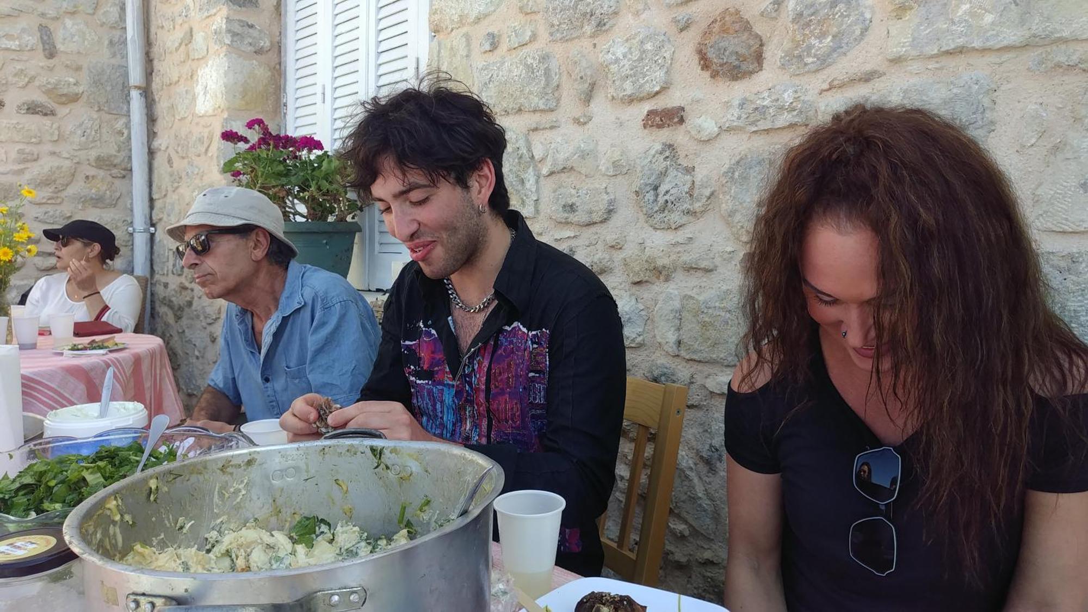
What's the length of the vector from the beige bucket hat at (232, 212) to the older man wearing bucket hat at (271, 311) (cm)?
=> Roughly 28 cm.
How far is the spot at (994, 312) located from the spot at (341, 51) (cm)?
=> Roughly 280 cm.
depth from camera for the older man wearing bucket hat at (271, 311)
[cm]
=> Roughly 240 cm.
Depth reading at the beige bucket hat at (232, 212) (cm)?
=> Roughly 234 cm.
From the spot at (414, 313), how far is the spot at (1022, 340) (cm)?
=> Roughly 112 cm.
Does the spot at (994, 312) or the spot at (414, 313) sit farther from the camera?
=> The spot at (414, 313).
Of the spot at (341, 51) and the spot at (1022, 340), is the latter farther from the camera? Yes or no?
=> No.
